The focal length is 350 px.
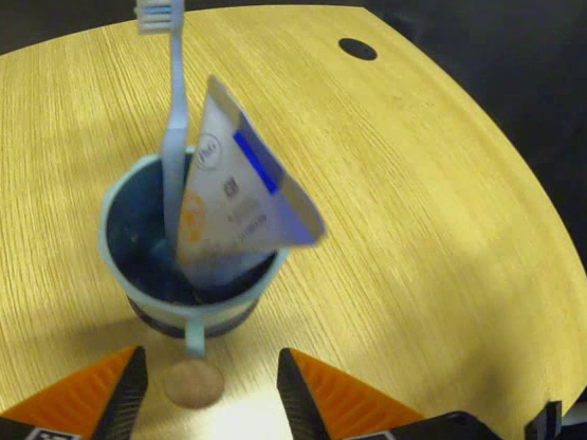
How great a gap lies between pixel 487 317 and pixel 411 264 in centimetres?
13.4

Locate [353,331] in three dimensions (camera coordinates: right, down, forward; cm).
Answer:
(6.1, 11.7, 30.0)

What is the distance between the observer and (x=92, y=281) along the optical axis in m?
0.244

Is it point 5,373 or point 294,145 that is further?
point 294,145

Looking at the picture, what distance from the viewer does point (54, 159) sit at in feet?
0.909

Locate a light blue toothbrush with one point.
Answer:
[173,89]

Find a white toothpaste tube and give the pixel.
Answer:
(237, 195)

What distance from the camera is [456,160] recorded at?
0.441 meters

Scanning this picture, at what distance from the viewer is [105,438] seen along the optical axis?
6.9cm

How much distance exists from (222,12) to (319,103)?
10.25 inches

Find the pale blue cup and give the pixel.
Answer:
(184, 269)

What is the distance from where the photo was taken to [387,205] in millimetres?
370

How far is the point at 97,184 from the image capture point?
28.0 centimetres

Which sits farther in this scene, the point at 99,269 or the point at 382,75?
the point at 382,75

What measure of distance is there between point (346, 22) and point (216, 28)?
0.260 m

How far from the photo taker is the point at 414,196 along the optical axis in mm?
387

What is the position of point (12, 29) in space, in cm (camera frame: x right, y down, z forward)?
(-36.8, -31.1, 27.3)

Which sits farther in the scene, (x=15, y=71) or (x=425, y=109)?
(x=425, y=109)

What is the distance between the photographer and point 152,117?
1.074ft

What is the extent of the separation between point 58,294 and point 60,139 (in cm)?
19.1
